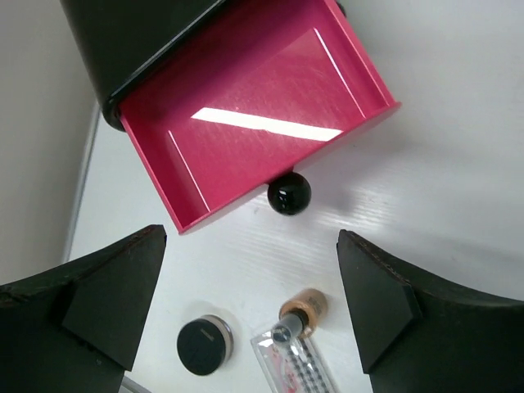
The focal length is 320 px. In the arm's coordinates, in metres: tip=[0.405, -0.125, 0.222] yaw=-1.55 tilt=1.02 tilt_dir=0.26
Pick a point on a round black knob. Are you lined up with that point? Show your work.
Round black knob: pixel (288, 191)
Spot straight below the gripper: (329, 233)
Offset right in the picture: about -0.002 m
Offset up in the picture: about 0.028 m
Picture right, in the arm's axes = (cos(yaw), sin(yaw)) = (cos(-1.55), sin(-1.55)) = (0.021, -1.000)
Picture up, in the arm's axes = (-sin(yaw), cos(yaw)) = (1.000, 0.021)
Move = offset right * picture right + offset up * picture up = -0.002 * (0.021, -1.000) + 0.028 * (1.000, 0.021) = (0.028, 0.003) m
Goal = tip + move = (0.405, -0.125) + (0.028, 0.003) = (0.433, -0.122) m
Distance to move = sqrt(0.028^2 + 0.003^2) = 0.028 m
Lined up (within 0.02 m)? 0.028 >= 0.02, so no
